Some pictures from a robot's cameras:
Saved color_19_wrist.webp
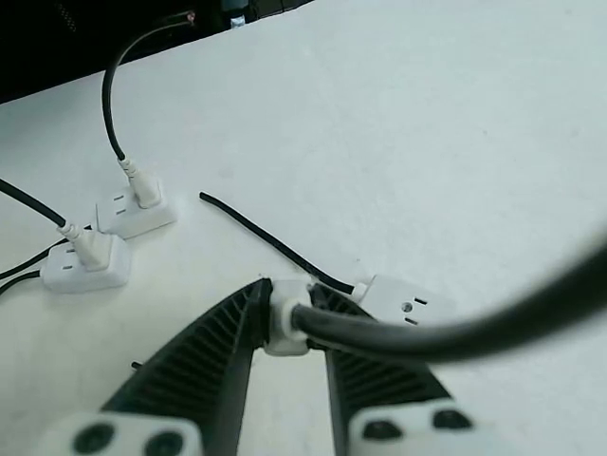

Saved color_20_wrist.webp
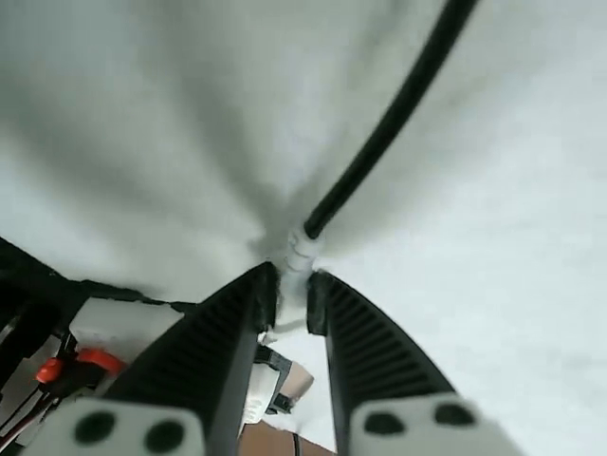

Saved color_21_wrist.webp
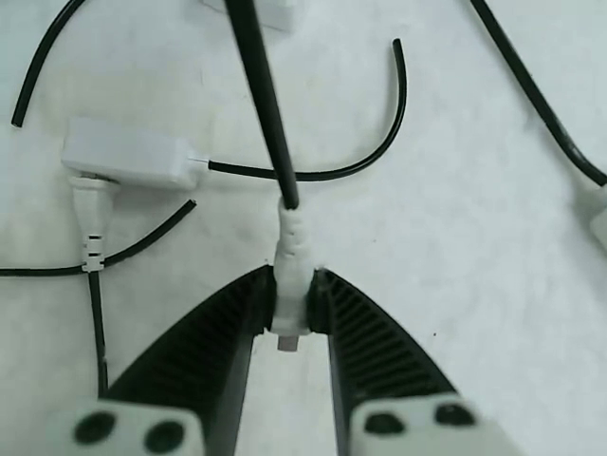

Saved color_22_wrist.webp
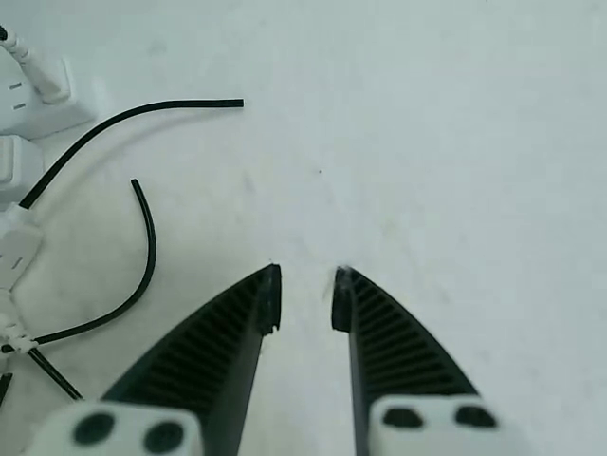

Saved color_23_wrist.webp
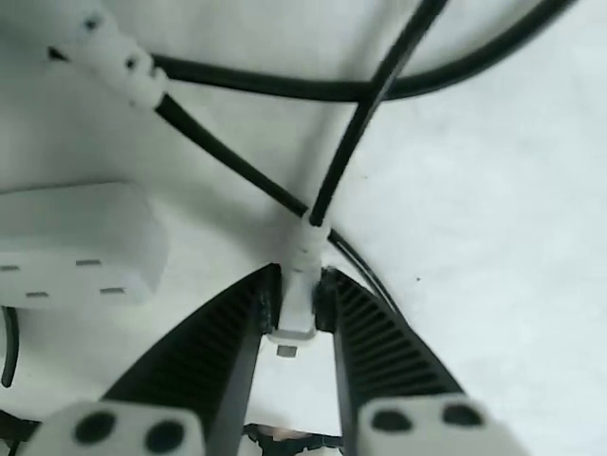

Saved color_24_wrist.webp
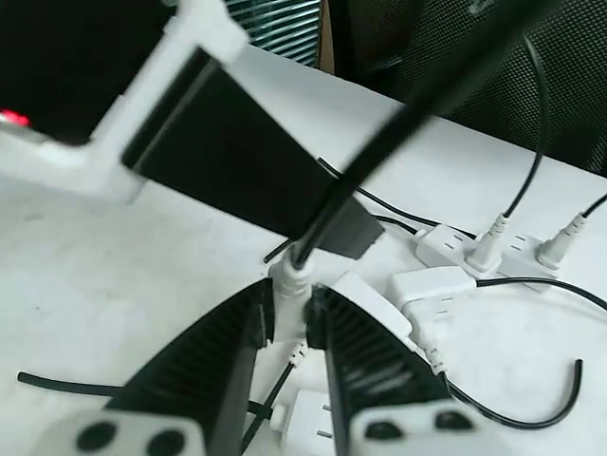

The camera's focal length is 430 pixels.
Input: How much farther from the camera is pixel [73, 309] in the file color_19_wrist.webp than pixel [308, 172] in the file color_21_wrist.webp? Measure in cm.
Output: 8.6 cm
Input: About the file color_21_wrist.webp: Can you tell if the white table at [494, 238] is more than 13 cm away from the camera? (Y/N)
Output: Y
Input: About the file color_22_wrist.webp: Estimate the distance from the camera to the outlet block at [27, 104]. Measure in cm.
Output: approximately 21.9 cm
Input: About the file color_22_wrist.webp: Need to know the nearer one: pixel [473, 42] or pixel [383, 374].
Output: pixel [383, 374]
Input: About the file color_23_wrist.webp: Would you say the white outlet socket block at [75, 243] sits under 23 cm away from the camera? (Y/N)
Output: Y
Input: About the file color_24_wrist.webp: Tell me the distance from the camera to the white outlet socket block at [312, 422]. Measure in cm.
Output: approximately 19.6 cm
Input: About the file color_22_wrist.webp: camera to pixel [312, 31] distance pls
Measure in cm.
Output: approximately 23.9 cm
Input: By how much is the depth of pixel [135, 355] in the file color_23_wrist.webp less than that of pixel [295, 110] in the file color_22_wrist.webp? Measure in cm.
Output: 5.0 cm
